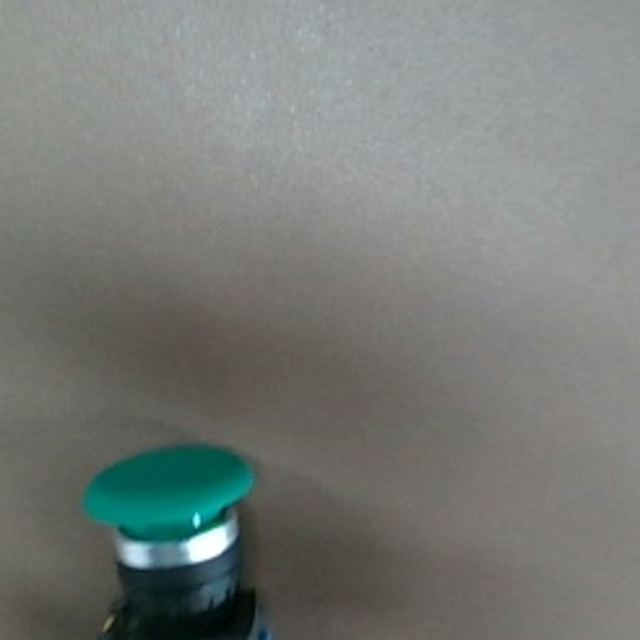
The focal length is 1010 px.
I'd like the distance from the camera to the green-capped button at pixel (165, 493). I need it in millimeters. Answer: Roughly 223 millimeters.
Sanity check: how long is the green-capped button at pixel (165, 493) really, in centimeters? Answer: Looks like 3.8 centimeters.
